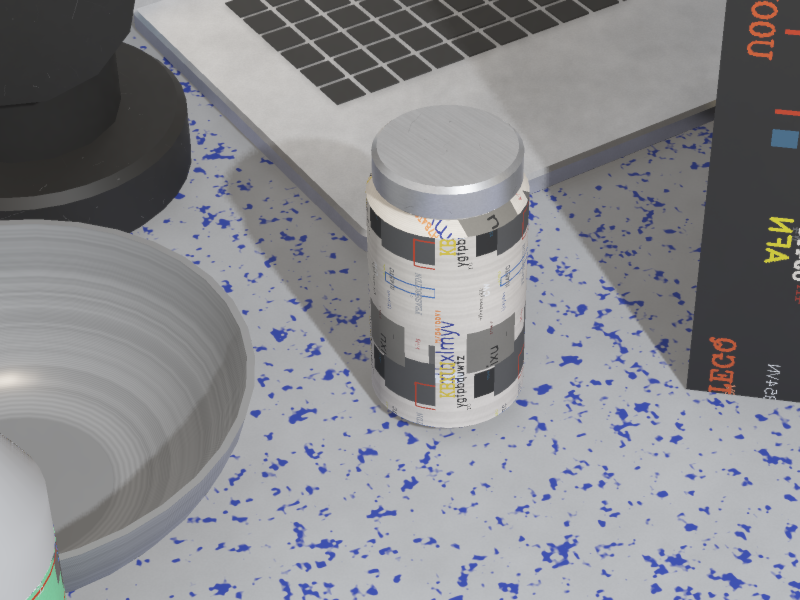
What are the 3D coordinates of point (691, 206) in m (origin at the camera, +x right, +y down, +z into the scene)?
(0.132, -0.042, 0.906)

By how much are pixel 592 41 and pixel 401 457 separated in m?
0.299

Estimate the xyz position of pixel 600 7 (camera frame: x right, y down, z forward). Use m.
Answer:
(0.102, -0.148, 1.015)

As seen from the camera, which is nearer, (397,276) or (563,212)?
(397,276)

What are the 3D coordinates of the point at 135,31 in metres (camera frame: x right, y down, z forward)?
(-0.136, -0.138, 1.028)

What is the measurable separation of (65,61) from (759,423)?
0.320 metres

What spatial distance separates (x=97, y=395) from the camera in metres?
0.800

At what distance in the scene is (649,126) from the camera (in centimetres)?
93.5

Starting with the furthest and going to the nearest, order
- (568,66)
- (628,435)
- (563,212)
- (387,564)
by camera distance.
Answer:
(568,66), (563,212), (628,435), (387,564)

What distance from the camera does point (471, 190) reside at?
28.27 inches

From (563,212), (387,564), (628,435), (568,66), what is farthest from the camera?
(568,66)

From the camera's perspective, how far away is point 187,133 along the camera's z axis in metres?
0.918

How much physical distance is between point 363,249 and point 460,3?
0.642ft

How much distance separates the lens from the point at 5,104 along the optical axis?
0.839 metres

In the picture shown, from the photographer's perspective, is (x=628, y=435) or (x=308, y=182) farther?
(x=308, y=182)

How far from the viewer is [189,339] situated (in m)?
0.785

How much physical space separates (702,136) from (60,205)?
1.000 feet

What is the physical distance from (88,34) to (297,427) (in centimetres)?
18.5

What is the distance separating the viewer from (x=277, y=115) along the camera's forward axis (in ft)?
3.104

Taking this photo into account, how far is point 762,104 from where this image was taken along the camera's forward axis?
2.357 feet

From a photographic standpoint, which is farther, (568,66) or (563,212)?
(568,66)

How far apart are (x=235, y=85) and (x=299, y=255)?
12.4cm

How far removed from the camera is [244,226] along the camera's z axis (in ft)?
2.950
